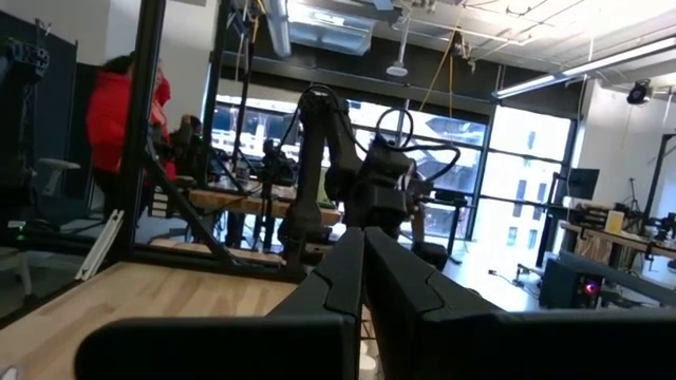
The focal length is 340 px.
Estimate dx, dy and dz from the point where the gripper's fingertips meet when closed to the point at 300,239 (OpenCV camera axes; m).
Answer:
(-0.087, 0.093, 0.630)

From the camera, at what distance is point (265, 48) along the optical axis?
419.3cm

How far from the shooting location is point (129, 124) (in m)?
0.687

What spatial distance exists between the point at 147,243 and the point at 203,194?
0.943m

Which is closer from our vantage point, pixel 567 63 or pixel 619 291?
pixel 619 291

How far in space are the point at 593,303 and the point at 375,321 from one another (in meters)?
3.637

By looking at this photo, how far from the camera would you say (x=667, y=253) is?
7.975 ft

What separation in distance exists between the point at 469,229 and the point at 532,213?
2.936 feet

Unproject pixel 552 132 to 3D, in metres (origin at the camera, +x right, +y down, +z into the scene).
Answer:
(3.004, -0.756, 4.732)

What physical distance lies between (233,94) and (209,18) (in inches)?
30.84

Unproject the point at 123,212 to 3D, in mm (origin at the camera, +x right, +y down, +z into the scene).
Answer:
(-436, 53, 699)

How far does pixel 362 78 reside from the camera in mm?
4429

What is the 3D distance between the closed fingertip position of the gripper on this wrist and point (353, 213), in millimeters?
385

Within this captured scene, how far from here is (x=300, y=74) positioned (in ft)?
14.318

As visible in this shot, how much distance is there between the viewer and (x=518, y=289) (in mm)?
3516

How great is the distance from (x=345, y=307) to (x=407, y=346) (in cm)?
1.6

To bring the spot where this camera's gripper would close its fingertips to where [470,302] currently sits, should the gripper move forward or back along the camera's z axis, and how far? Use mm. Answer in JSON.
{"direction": "back", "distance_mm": 47}

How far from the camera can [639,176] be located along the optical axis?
4143 millimetres

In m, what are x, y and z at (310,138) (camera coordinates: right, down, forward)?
(-0.055, -0.101, 0.726)

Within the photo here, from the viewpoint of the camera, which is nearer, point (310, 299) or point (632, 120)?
point (310, 299)

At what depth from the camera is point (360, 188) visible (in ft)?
1.604

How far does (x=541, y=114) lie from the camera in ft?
15.489

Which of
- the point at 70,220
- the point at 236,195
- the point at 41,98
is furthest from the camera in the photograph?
the point at 41,98

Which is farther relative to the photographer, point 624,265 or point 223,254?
point 624,265

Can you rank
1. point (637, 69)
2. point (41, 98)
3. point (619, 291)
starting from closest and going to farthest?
point (41, 98) < point (619, 291) < point (637, 69)

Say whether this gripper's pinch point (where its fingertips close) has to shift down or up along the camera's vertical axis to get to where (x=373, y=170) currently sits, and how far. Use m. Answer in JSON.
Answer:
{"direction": "up", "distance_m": 0.041}

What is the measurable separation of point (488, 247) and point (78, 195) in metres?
4.773
